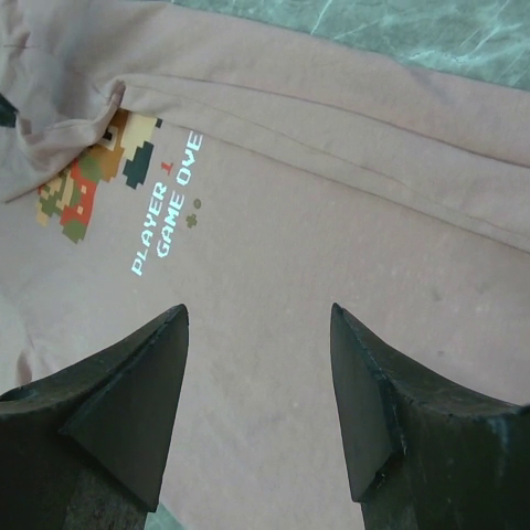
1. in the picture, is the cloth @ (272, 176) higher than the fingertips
Yes.
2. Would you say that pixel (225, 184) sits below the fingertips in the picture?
No.
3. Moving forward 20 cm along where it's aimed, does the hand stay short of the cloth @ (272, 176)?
No.
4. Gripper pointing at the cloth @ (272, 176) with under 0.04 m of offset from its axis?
No.
